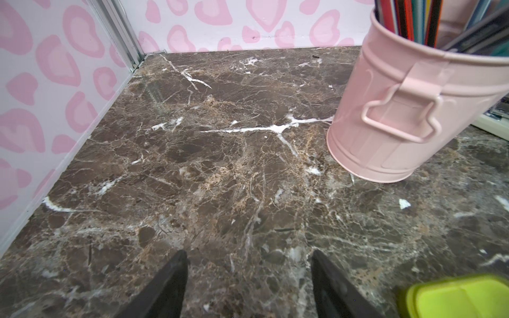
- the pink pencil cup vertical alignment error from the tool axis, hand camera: 2.9 inches up
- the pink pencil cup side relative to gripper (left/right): right
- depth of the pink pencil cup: 4.1 inches
